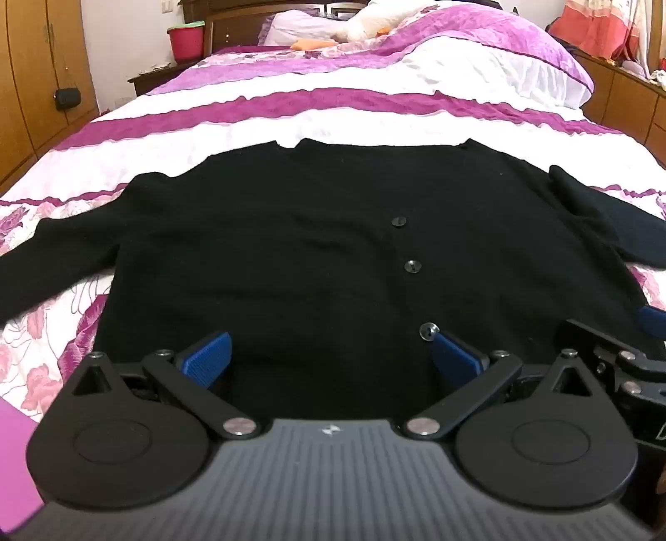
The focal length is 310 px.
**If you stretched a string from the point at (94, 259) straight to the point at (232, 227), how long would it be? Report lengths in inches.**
4.9 inches

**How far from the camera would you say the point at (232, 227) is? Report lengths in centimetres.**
24.3 centimetres

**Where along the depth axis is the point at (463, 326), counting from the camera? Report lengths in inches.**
6.9 inches

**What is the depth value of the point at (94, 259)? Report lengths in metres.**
0.202 metres

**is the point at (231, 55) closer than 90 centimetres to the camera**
No

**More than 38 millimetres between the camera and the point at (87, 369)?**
Yes

